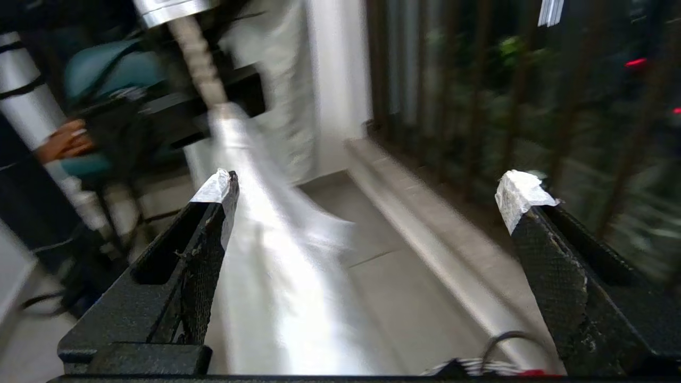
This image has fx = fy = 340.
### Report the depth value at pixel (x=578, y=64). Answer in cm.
60.1 centimetres

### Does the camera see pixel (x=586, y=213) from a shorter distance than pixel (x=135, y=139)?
yes

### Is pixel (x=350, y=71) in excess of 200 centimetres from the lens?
no

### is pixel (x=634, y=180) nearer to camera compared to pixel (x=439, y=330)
yes

